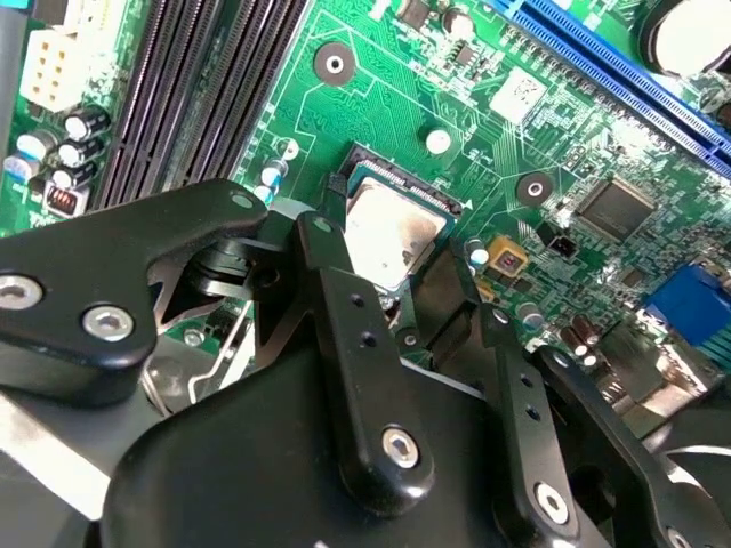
sensor-to-pixel 147,118 distance: 133mm
sensor-to-pixel 492,508 distance: 72mm
sensor-to-pixel 96,204 distance: 148mm
farther from viewpoint pixel 144,361 vs pixel 635,448: Pixel 635,448
farther of pixel 384,303 and pixel 346,91: Pixel 384,303
